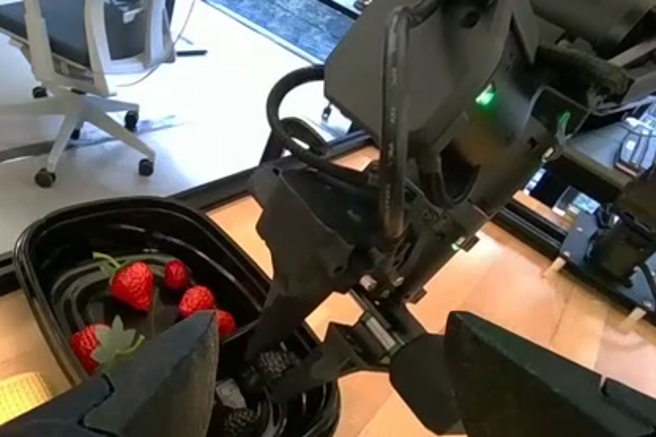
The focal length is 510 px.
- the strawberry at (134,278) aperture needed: 30 millimeters.
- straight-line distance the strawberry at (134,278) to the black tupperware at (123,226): 44 millimeters.
